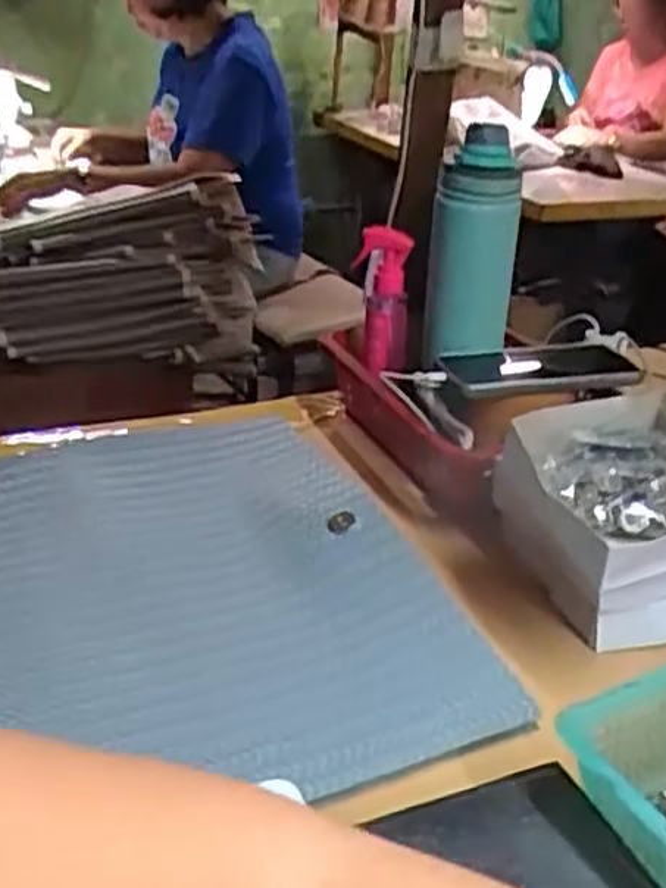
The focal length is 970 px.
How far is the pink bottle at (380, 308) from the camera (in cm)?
86.2
